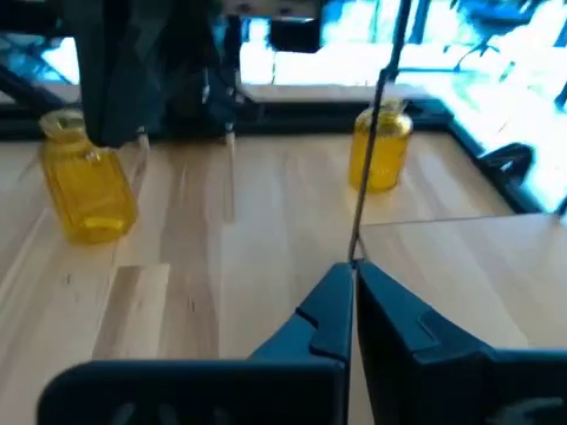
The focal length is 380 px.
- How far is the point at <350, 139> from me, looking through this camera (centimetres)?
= 52.8
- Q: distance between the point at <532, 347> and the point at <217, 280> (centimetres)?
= 24.2
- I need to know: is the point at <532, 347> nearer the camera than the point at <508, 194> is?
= Yep
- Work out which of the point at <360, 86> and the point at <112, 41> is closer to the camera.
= point at <112, 41>
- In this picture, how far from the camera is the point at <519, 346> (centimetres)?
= 23.7
